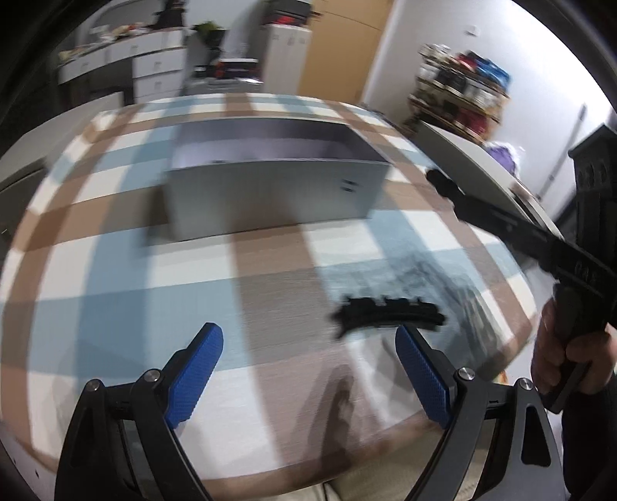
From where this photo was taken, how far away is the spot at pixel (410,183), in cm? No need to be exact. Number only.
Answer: 31
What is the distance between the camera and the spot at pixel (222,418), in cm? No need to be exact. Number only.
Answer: 10
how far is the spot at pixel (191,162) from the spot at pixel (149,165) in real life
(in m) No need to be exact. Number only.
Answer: 0.08
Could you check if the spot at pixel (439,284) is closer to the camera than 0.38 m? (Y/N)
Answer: Y
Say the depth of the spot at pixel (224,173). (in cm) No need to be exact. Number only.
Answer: 14
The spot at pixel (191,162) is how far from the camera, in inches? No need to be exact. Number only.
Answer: 8
